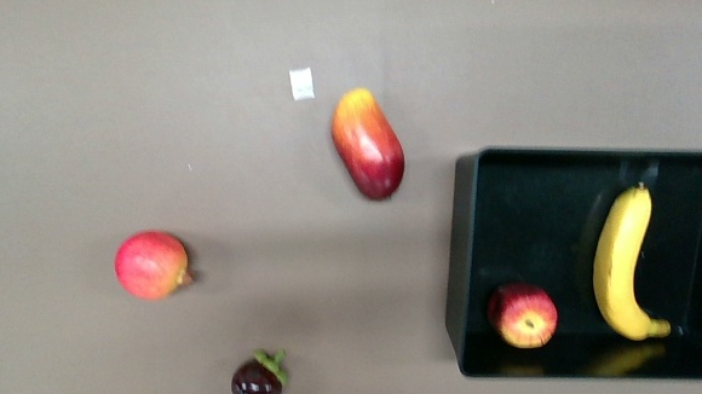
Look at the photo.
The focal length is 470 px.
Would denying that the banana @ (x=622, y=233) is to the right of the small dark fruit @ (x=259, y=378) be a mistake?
yes
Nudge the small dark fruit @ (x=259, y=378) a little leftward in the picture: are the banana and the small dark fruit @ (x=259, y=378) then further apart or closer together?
further apart
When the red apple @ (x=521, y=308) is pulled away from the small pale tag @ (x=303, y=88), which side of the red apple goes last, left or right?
left
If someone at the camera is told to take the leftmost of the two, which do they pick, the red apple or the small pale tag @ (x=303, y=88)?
the small pale tag
